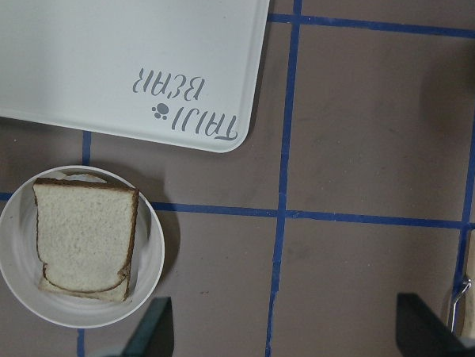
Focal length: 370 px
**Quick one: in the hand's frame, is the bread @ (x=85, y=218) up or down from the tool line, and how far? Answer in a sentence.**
The TCP, moving up or down in the tool frame to center on the bread @ (x=85, y=218), needs to go 2.4 centimetres down.

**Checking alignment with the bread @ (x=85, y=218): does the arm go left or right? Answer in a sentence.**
The bread @ (x=85, y=218) is positioned to the gripper's left.

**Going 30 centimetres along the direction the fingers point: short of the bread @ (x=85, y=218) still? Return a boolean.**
false

